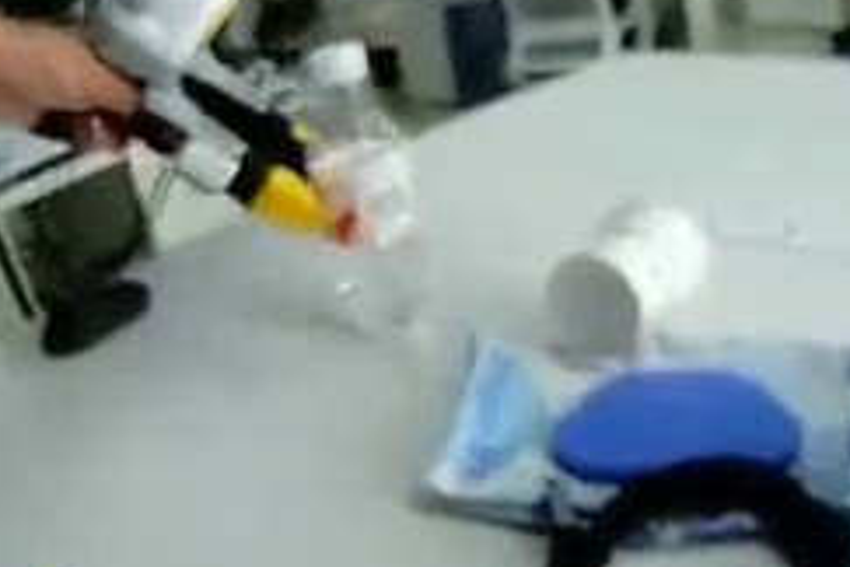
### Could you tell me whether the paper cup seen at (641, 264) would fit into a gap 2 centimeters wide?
nope

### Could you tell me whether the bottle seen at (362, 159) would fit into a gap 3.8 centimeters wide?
nope

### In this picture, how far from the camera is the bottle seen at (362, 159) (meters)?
0.417

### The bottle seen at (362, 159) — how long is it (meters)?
0.179

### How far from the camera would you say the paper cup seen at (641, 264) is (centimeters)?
34.8

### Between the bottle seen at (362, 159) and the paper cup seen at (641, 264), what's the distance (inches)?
6.7

